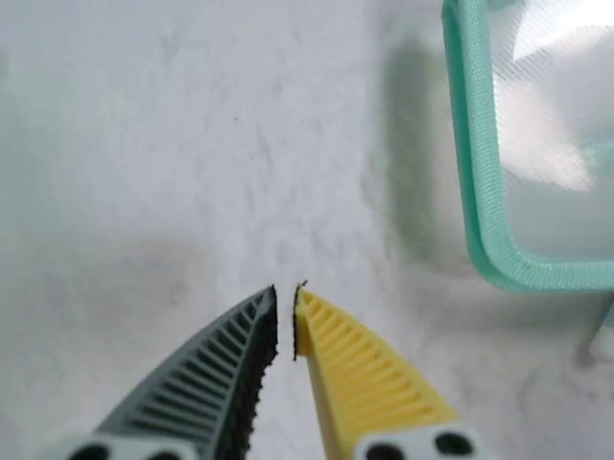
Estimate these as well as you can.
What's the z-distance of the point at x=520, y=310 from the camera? around 7.6 in
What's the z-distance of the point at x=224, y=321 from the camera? around 4.5 in
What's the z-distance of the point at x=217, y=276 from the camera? around 7.9 in
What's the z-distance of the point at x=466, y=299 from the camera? around 7.6 in
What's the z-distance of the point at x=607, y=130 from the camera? around 8.1 in
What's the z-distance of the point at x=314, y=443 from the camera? around 7.4 in
